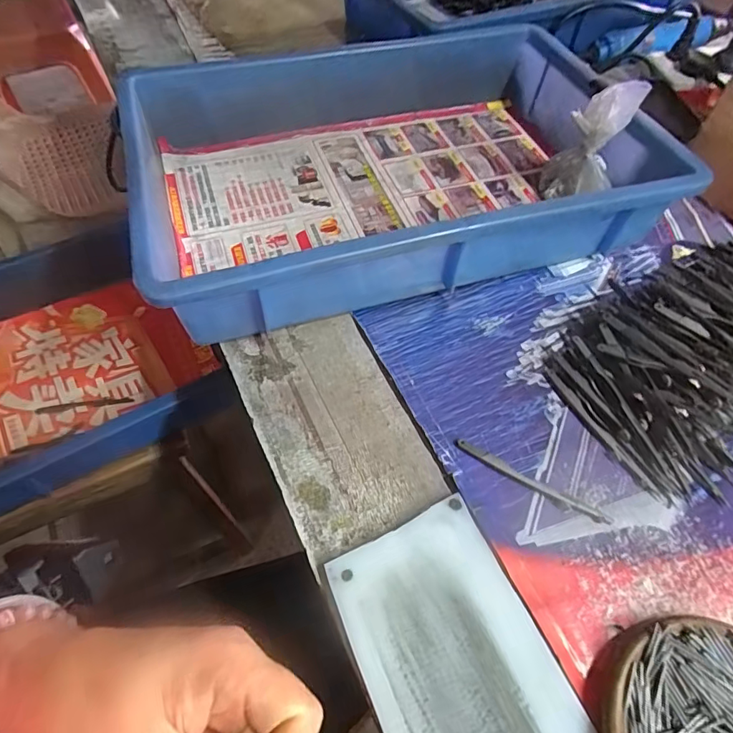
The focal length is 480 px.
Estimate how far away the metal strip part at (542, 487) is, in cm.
30.6
